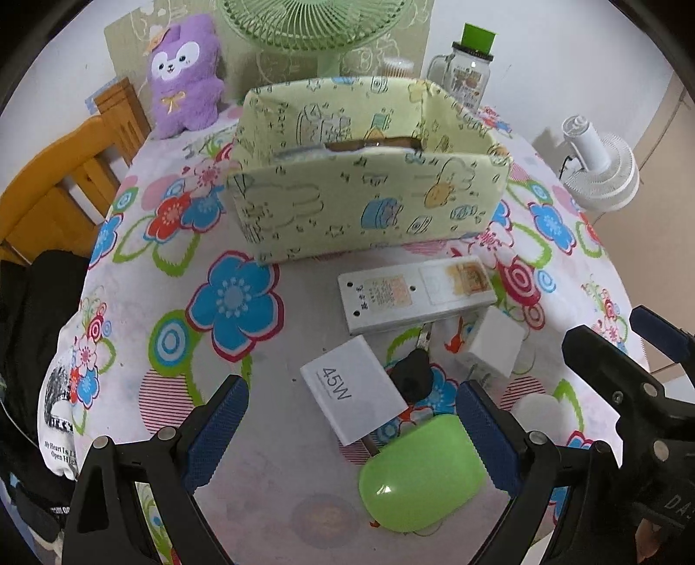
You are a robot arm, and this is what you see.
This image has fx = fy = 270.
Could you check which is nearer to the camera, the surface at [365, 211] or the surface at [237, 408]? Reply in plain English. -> That's the surface at [237, 408].
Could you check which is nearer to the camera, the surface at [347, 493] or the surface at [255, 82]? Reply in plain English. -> That's the surface at [347, 493].
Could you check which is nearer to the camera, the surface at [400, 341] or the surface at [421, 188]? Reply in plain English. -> That's the surface at [421, 188].
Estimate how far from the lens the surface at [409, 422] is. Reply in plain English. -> Looks like 0.169 metres.
